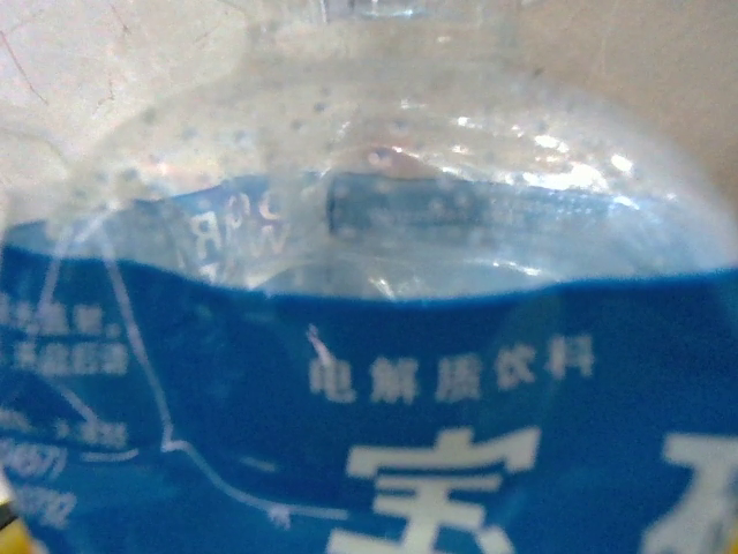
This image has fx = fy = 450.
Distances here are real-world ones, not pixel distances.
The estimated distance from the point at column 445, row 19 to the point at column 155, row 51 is 4.7 cm.
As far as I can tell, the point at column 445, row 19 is 7.2 cm from the camera.
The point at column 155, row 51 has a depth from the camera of 7.3 cm.
